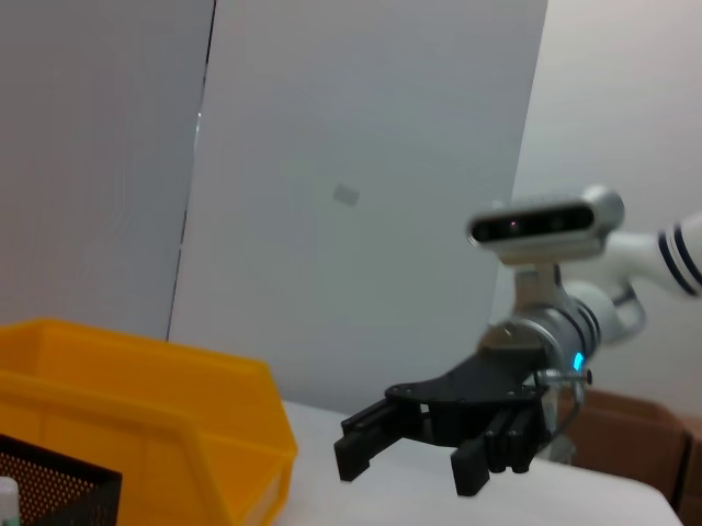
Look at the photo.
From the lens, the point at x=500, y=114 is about 81.0 cm away.
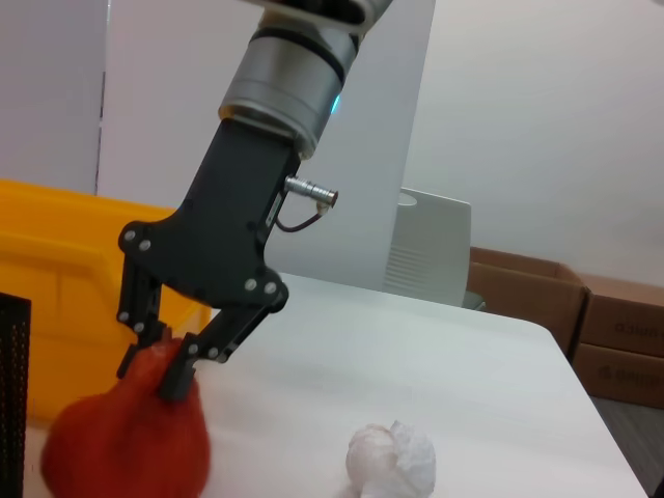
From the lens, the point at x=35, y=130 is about 68.5 cm away.
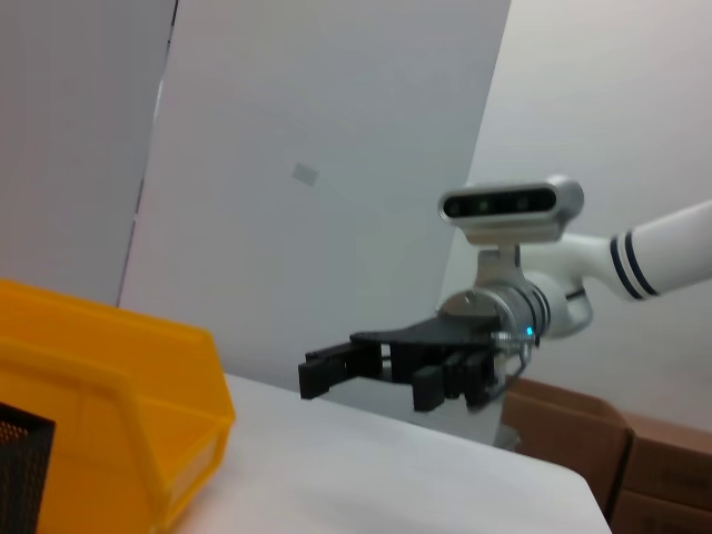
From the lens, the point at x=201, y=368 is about 51.3 cm away.
